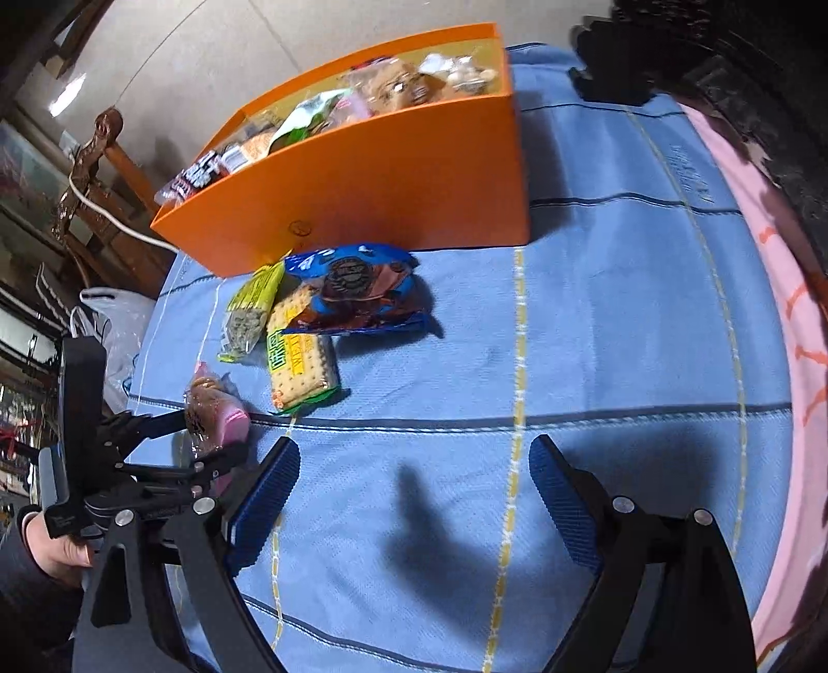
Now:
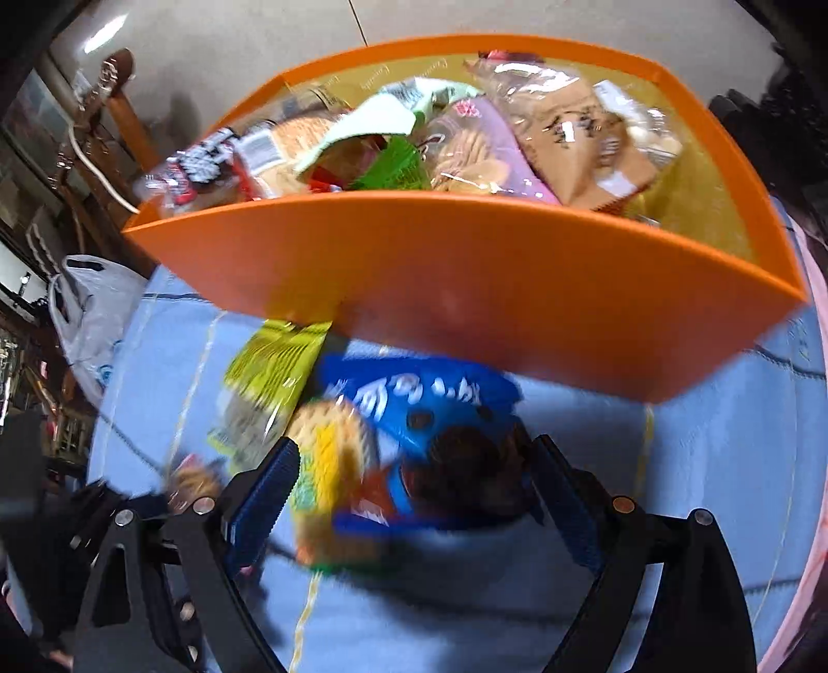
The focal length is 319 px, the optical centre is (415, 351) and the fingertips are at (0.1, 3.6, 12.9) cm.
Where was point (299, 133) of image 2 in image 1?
[258, 144]
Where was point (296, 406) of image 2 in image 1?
[272, 304]
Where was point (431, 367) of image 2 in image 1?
[346, 245]
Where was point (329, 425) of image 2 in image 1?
[293, 307]
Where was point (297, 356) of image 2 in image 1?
[271, 272]
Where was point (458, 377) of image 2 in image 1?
[358, 245]
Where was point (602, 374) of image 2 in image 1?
[466, 230]
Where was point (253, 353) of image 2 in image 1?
[245, 286]
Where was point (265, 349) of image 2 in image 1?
[252, 280]
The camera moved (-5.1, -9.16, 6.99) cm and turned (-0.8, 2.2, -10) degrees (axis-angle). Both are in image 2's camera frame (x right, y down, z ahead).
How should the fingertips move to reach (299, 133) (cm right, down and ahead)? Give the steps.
In image 1: (258, 144)
Lens distortion: too large to triangulate
Depth by eye ≈ 15.2 cm
Right of the camera ≈ -7.1 cm
Down from the camera ≈ -13.4 cm
From the fingertips = (right, down, depth) - fingertips = (-7.1, -13.4, 15.2) - (0.1, 3.6, 12.9) = (-7.2, -17.0, 2.3) cm
Would closing now pinch that exact spot? no
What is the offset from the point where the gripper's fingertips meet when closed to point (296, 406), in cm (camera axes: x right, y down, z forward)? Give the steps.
In image 1: (272, 304)
Lens distortion: too large to triangulate
Depth by eye ≈ 16.6 cm
Right of the camera ≈ -6.6 cm
Down from the camera ≈ 3.0 cm
From the fingertips = (right, down, depth) - fingertips = (-6.6, 3.0, 16.6) - (0.1, 3.6, 12.9) = (-6.7, -0.6, 3.7) cm
Would closing now pinch that exact spot? no
